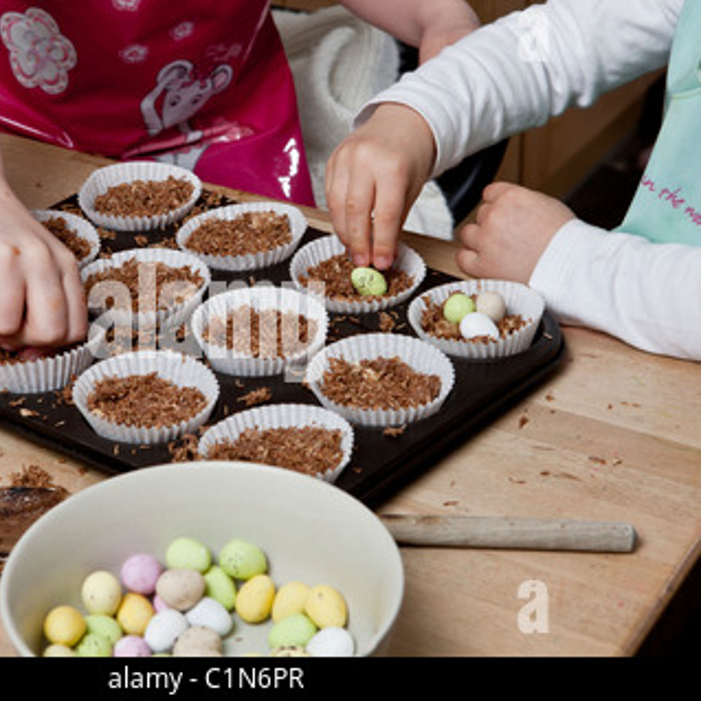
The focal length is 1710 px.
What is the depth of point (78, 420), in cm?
82.6
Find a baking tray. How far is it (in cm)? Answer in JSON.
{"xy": [368, 455], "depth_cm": 79.1}
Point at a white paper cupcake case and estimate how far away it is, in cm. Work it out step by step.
Location: (383, 350)
Edges: (306, 374), (453, 376)
Apparent size = sqrt((453 - 306)**2 + (376 - 374)**2) = 147 px
Actual size ~ 7.5 cm
Distance = focal length * actual size / apparent size = 1710 * 7.5 / 147 = 87.2 cm
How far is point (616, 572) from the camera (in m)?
0.727
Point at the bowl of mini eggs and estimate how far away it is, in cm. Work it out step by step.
Location: (203, 568)
Edges: (1, 576), (401, 563)
Apparent size = sqrt((401 - 1)**2 + (576 - 563)**2) = 400 px
Actual size ~ 16.3 cm
Distance = focal length * actual size / apparent size = 1710 * 16.3 / 400 = 69.7 cm
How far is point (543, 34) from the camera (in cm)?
105.1
